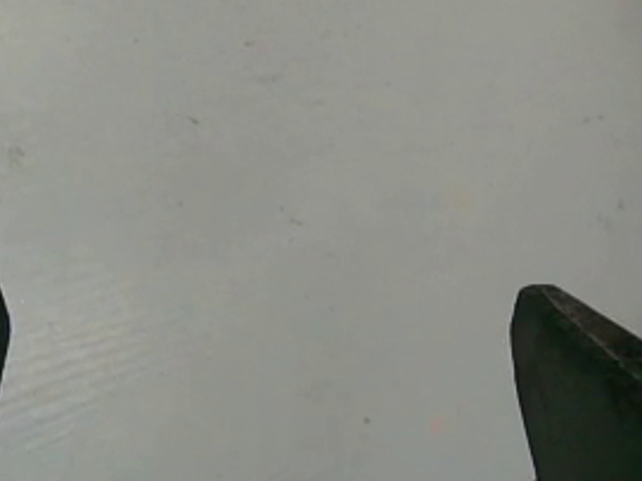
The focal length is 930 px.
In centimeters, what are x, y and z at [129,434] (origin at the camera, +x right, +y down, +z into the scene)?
(-6.3, 6.3, 30.4)

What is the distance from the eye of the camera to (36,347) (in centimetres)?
28.3

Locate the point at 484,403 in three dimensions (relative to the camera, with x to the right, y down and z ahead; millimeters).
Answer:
(73, 73, 422)

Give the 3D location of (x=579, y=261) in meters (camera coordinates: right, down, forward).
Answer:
(0.128, 0.010, 0.469)

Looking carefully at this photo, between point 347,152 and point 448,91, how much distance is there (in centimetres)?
6.7

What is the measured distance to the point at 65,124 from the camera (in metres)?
0.287

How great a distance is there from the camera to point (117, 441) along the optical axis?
301mm

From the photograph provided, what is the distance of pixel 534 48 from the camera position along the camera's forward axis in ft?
1.459

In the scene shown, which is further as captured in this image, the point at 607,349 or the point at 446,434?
the point at 446,434

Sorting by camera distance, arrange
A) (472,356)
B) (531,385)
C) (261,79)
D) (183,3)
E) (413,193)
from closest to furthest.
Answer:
(531,385) → (183,3) → (261,79) → (413,193) → (472,356)

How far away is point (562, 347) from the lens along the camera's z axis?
0.407 feet

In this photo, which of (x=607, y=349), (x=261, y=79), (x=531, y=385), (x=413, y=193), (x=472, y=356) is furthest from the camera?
(x=472, y=356)

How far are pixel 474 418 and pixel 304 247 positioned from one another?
0.408ft

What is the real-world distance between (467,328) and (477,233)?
0.042m

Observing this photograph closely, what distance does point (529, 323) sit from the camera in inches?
5.57

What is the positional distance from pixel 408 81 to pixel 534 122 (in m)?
0.087

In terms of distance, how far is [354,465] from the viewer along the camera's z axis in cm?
37.0

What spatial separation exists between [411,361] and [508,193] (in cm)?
9.6

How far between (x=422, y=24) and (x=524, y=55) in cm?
7.0

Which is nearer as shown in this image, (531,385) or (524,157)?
(531,385)

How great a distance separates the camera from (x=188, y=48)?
31.7 centimetres

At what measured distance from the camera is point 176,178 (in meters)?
0.314
